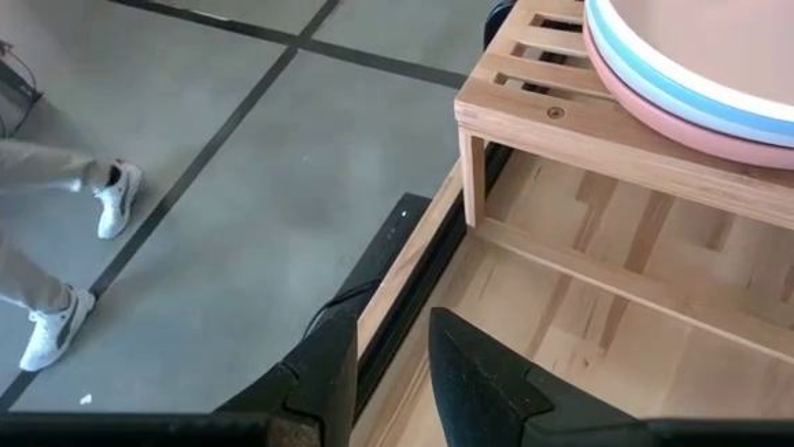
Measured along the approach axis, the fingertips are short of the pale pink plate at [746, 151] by 10 cm.
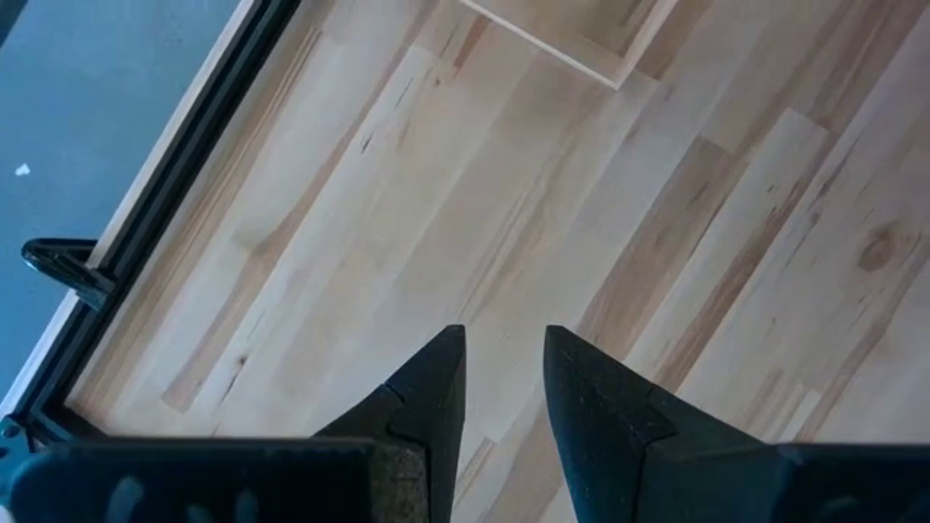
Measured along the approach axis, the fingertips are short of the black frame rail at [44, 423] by 21 cm.
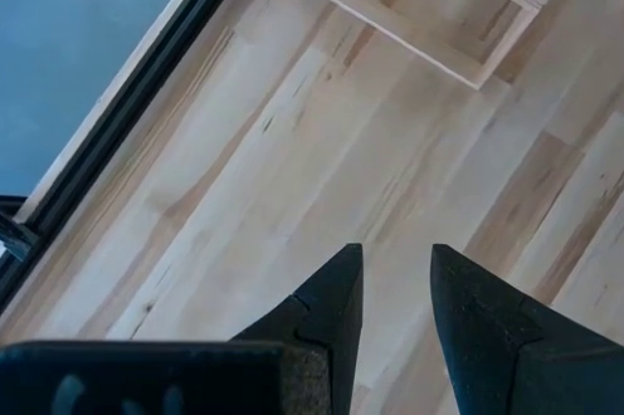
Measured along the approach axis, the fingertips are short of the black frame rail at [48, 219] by 24 cm.
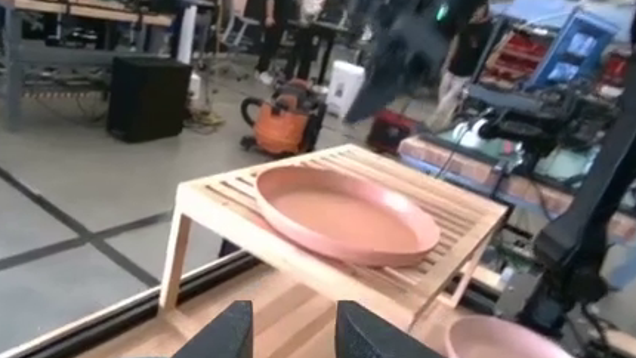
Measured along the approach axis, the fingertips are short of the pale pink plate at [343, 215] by 38 cm.
